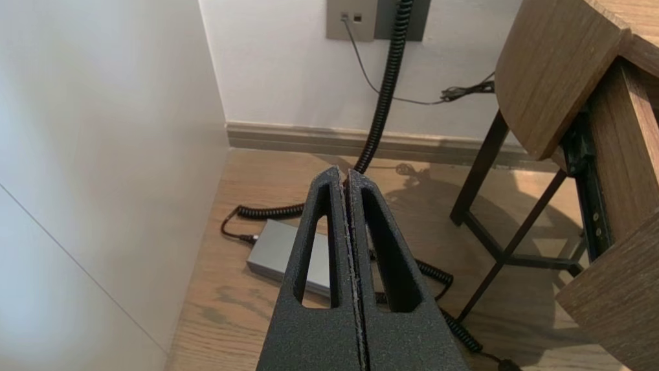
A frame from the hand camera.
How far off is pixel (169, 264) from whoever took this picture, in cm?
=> 68.6 cm.
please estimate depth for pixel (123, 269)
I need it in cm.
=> 53.5 cm.
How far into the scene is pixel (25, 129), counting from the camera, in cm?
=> 34.9 cm.
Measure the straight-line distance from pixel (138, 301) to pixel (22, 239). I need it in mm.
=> 256 mm.
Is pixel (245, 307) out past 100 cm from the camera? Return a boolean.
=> False
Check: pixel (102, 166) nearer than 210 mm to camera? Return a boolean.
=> False
